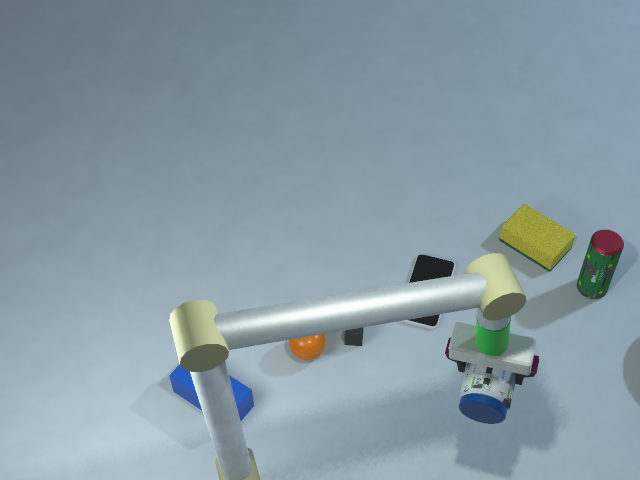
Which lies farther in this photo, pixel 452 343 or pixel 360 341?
pixel 360 341

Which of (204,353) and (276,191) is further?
(276,191)

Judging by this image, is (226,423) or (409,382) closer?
(226,423)

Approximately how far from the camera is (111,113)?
2016mm

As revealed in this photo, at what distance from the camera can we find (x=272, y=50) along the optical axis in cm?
211.9

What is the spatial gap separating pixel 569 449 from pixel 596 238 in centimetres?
34.2

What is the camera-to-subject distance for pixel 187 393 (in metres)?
1.590

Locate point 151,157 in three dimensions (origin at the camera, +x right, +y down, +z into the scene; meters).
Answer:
(-0.326, -0.159, 1.941)

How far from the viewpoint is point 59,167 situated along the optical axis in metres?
1.930

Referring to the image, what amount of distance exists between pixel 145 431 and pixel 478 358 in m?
0.573

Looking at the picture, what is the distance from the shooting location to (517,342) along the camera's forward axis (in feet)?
4.296

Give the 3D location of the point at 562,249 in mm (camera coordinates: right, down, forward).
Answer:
(420, 16, 1739)

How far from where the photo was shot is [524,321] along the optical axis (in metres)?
1.697

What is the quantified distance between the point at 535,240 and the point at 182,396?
661 mm

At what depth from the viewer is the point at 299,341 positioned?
1620 millimetres

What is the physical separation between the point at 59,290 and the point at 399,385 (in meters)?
0.616

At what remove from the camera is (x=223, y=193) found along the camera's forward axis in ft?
6.174

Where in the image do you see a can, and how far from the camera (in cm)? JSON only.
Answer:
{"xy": [600, 264], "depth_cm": 163.9}
